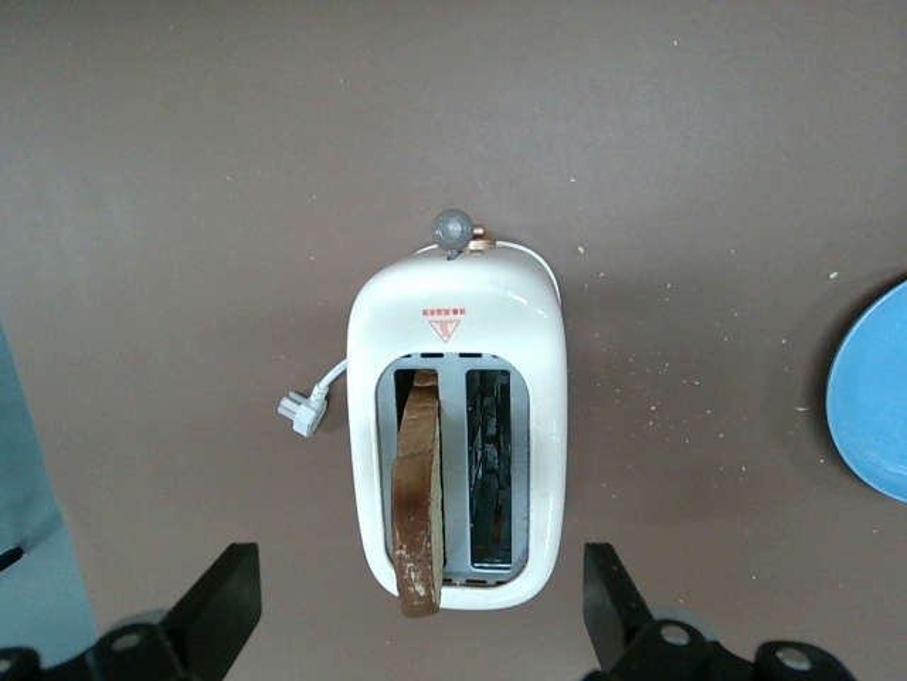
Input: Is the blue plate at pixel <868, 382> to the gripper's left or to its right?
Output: right
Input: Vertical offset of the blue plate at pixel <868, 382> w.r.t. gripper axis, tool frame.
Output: up by 10 millimetres
